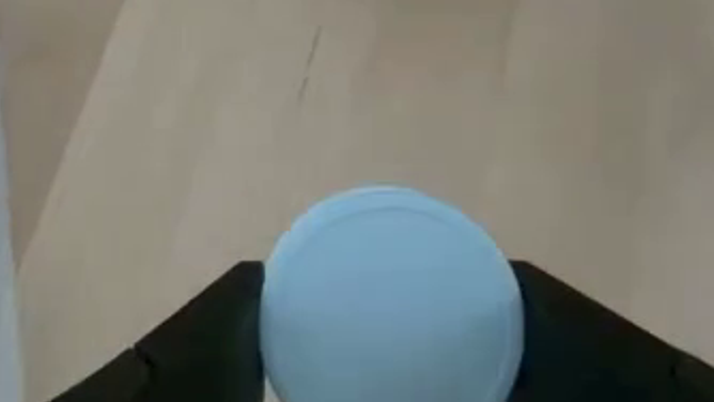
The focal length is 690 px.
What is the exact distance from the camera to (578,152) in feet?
0.773

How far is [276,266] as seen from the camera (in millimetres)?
102

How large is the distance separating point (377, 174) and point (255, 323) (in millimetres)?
145

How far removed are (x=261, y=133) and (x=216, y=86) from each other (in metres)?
0.025

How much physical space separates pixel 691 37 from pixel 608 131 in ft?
0.156

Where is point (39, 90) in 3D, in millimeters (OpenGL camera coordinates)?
(-115, 40, -240)

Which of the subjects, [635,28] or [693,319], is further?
[635,28]

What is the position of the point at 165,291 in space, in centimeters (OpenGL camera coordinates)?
(-6.2, -2.9, -22.1)

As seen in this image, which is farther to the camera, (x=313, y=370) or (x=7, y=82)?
(x=7, y=82)

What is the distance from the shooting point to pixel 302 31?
0.247 meters

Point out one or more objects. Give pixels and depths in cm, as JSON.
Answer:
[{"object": "cap", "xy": [392, 319], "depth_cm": 10.0}]

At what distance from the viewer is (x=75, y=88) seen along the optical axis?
24.0 centimetres

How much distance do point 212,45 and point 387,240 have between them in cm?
16.6

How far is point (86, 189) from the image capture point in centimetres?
23.0

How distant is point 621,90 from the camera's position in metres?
0.242

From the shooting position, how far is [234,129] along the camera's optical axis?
0.236 m

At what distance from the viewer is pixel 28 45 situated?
24.5 cm

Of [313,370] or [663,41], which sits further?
[663,41]
